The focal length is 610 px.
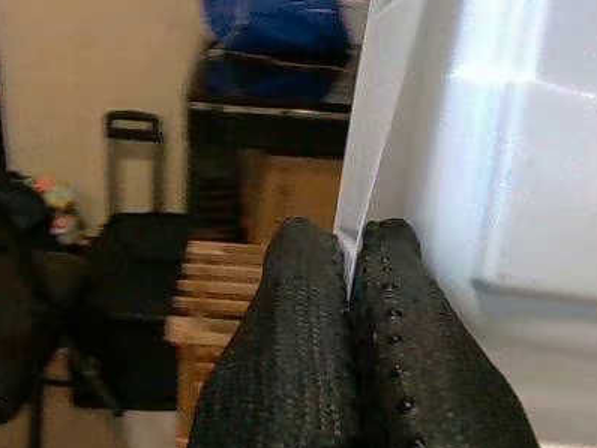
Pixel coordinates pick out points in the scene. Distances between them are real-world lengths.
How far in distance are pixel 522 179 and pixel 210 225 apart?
2.846ft

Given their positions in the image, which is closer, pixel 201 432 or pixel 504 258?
pixel 201 432

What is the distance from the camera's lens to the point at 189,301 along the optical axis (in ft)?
2.657

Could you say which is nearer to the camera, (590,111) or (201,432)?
(201,432)

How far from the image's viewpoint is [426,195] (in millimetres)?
96

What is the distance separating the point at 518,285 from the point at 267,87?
872 mm

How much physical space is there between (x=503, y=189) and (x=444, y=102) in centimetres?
1.7

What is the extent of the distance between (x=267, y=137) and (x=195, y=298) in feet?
0.837

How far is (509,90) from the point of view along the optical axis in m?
0.096

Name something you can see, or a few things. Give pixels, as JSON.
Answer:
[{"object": "white tray", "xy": [596, 144]}]

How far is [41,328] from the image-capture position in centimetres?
80.4

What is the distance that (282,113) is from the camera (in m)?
0.869

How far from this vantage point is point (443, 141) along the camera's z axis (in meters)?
0.096

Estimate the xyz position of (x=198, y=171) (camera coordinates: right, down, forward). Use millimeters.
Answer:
(-149, -80, 902)

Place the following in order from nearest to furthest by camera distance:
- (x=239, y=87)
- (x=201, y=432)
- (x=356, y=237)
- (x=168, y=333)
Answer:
(x=201, y=432)
(x=356, y=237)
(x=168, y=333)
(x=239, y=87)

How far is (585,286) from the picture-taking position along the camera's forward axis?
9.7 centimetres

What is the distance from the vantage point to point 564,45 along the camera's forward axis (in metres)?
0.097

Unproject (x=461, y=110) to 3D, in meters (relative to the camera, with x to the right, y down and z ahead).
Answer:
(0.026, -0.018, 0.096)
